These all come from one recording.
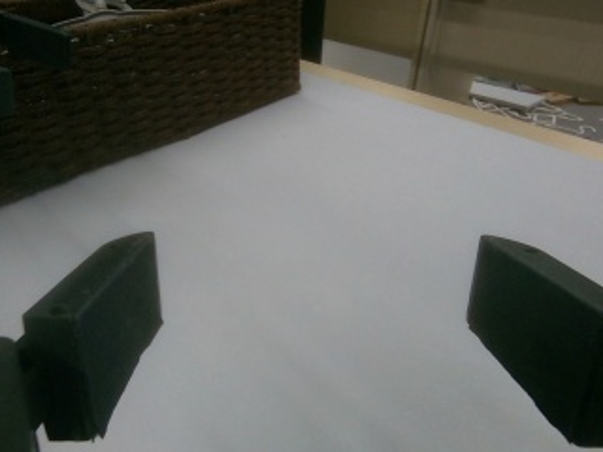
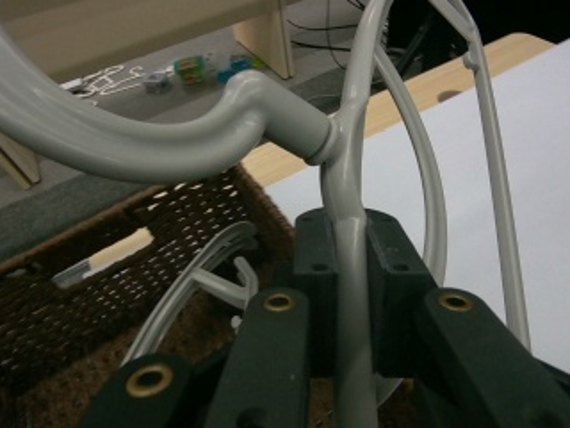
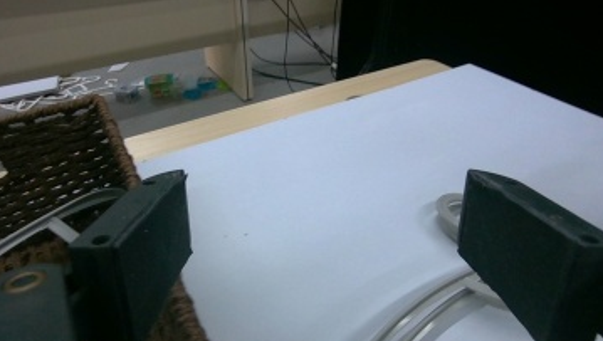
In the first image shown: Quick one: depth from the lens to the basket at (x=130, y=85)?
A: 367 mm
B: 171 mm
A
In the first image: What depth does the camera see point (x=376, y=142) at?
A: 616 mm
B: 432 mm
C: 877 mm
B
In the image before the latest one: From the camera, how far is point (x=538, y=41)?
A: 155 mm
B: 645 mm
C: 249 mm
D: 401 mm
B
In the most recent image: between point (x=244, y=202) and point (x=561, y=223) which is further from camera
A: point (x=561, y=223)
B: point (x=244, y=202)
B
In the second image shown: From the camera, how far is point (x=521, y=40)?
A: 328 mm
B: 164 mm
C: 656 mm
C
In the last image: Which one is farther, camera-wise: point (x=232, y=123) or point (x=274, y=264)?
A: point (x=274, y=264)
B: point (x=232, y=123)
B
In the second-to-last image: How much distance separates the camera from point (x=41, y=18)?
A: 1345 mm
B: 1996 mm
A
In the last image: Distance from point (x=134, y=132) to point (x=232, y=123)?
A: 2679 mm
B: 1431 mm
B
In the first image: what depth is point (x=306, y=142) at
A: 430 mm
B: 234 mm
A
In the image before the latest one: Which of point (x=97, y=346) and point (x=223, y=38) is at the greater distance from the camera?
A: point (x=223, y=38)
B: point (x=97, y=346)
A
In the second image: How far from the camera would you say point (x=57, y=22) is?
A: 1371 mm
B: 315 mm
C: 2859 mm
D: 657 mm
A
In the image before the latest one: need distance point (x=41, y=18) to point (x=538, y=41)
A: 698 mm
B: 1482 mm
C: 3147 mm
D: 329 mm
B
